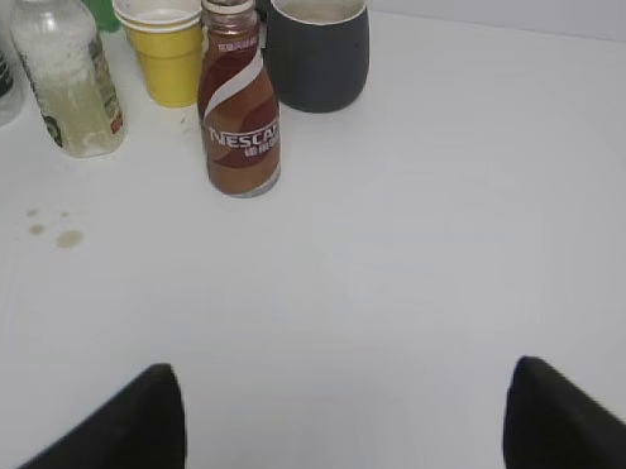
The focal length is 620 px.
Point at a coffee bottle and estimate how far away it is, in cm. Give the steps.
Location: (239, 106)
Edge pixels: (198, 99), (274, 97)
Size in pixels = √((274 − 198)² + (99 − 97)²) = 76 px
True size ≈ 5.0 cm
Depth = focal length × true size / size in pixels = 620 × 5.0 / 76 = 40.8 cm
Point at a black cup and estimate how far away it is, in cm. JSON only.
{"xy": [318, 41], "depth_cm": 48.0}
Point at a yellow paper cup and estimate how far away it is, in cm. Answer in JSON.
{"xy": [168, 53], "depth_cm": 48.3}
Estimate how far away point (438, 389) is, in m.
0.383
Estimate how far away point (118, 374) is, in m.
0.376
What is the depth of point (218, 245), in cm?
44.1
